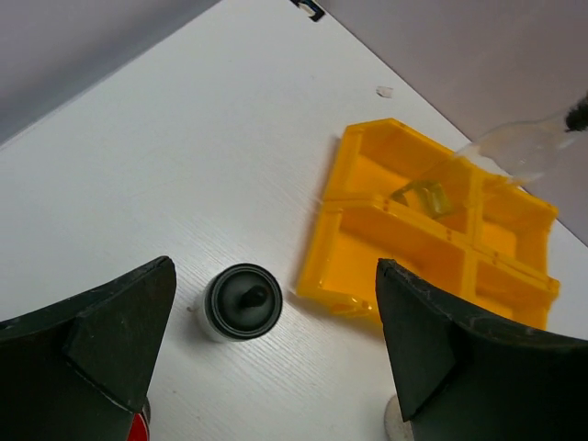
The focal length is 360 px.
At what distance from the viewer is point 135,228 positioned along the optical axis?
1.256 feet

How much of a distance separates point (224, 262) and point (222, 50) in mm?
293

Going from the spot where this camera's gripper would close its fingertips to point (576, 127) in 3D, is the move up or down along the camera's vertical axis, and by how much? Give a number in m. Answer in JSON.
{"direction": "up", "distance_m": 0.097}

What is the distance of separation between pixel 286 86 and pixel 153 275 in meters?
0.44

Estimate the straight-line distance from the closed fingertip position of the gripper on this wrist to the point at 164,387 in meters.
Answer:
0.27

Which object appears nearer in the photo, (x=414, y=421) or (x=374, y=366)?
(x=414, y=421)

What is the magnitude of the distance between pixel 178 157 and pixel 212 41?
18.5 centimetres

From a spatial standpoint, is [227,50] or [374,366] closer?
[374,366]

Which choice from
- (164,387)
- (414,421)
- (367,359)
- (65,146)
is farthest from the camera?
(367,359)

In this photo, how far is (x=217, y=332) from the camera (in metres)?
0.29

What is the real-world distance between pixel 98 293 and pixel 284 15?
564 mm

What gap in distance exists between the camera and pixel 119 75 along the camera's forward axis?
43.0cm

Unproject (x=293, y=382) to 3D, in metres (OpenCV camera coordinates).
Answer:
(0.007, 0.171, 0.388)

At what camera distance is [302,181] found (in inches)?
18.48

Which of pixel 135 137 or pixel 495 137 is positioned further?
pixel 135 137

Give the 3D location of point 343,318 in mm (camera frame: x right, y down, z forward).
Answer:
(67, 112, 430)

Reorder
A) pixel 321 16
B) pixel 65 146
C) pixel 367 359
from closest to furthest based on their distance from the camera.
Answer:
pixel 65 146 → pixel 367 359 → pixel 321 16

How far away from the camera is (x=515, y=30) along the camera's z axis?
1.504 feet

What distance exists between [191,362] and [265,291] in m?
0.16

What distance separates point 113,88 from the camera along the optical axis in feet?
1.39

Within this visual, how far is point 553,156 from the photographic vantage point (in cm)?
33.1

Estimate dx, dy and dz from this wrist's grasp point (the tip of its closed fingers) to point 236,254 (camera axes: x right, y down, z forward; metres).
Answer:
(-0.052, 0.017, 0.261)

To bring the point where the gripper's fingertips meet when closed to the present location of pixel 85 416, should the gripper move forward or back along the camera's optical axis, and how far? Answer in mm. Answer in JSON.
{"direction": "back", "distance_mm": 65}

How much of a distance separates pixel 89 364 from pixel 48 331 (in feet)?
0.06

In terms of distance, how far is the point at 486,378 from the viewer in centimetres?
6.6

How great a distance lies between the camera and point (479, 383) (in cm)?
6.9

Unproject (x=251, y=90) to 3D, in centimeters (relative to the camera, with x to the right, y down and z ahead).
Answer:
(-4.8, -18.0, 48.6)
